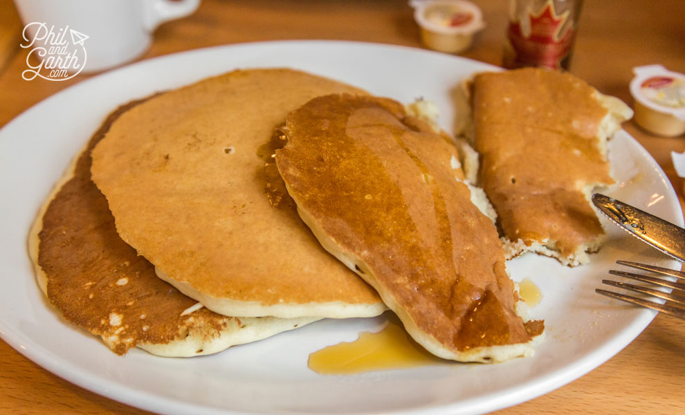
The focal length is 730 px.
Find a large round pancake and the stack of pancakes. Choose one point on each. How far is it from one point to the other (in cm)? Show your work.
Large round pancake: at (224, 198), depth: about 33.3 cm
Stack of pancakes: at (275, 225), depth: about 32.4 cm
Offset in the image plane: about 2.7 cm
Depth offset = 33.3 - 32.4 = 0.9 cm
Straight-line distance = sqrt(offset in the image plane^2 + depth offset^2) = sqrt(2.7^2 + 0.9^2) = 2.8 cm
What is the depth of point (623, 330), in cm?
30.7
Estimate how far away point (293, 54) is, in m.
0.490
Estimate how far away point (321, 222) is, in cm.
31.0
